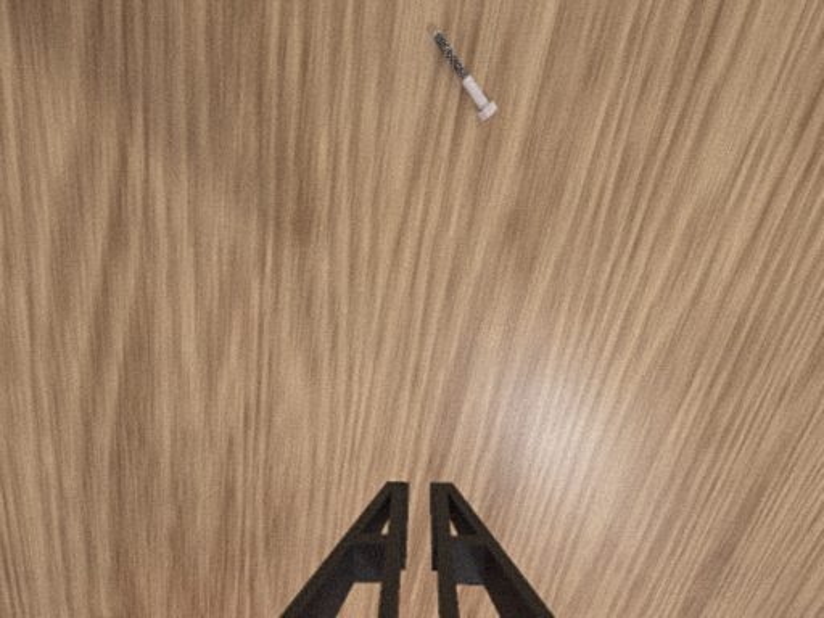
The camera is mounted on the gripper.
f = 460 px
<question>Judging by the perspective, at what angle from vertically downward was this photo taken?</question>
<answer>21°.</answer>
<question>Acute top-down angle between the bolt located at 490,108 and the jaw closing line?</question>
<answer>51°.</answer>
